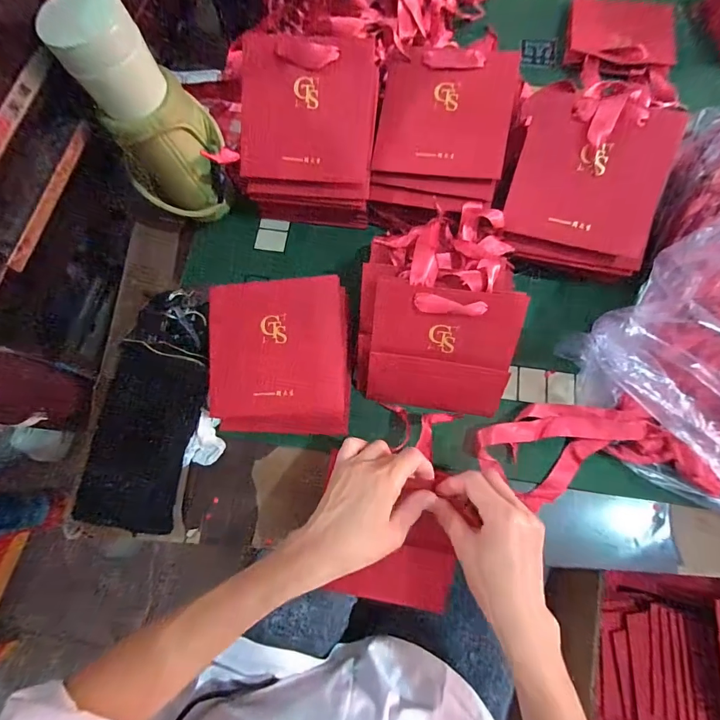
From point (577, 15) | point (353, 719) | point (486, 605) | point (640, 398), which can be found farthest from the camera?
point (577, 15)

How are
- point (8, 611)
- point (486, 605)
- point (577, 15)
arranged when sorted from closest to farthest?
point (486, 605) < point (577, 15) < point (8, 611)

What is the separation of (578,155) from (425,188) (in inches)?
6.04

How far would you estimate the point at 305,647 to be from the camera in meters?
0.418

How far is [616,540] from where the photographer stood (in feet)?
1.254

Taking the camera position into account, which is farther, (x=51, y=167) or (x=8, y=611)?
(x=8, y=611)

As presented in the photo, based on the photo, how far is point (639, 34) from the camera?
0.528m

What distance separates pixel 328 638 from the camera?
0.431 m

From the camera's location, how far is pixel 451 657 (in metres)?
0.438

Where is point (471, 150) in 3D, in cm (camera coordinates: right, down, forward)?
(12.0, -22.6, 40.8)

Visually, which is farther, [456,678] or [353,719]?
[456,678]

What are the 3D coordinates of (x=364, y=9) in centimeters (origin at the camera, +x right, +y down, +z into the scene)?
(0.7, -46.4, 50.1)

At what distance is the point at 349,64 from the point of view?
392 mm

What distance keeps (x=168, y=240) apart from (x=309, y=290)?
23.6cm

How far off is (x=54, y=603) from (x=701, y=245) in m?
1.268

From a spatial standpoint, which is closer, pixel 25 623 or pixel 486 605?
pixel 486 605

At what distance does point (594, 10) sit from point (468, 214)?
0.450 metres

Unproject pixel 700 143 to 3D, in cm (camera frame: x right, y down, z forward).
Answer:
(39.0, -24.8, 43.4)

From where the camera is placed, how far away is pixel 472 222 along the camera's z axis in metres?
0.399

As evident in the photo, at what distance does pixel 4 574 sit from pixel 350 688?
76.5 cm

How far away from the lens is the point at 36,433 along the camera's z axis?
85.0 cm

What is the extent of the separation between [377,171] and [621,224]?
0.257 metres

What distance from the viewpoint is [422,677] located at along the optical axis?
415 millimetres
